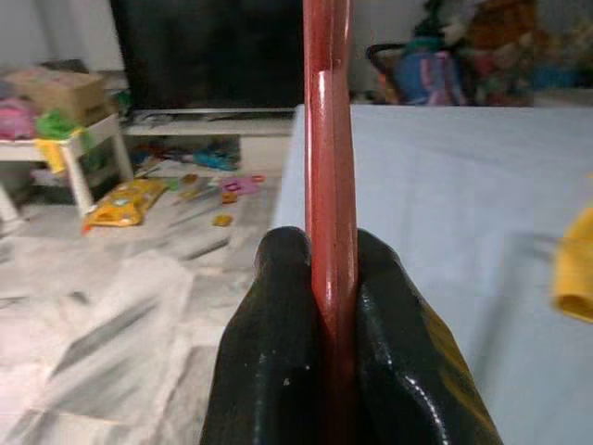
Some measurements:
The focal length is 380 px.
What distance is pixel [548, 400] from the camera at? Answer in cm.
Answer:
approximately 21.3 cm
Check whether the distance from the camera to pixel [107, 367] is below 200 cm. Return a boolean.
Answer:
true
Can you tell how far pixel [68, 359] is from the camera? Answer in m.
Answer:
approximately 1.103 m
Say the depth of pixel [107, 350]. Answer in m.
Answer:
approximately 1.122 m
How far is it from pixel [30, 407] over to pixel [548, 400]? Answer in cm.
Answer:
approximately 119.8 cm
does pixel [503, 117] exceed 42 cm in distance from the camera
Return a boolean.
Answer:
true
